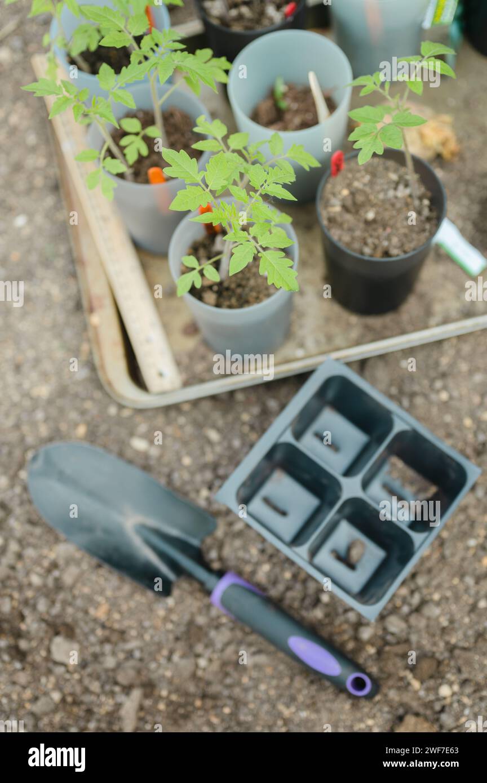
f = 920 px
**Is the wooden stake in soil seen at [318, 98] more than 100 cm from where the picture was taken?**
No

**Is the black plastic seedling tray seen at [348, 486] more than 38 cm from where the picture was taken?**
Yes

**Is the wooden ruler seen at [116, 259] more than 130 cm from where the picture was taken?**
No

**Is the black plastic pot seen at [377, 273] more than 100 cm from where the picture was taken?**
No

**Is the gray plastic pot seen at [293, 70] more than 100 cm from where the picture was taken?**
No

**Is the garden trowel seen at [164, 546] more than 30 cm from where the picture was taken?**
Yes

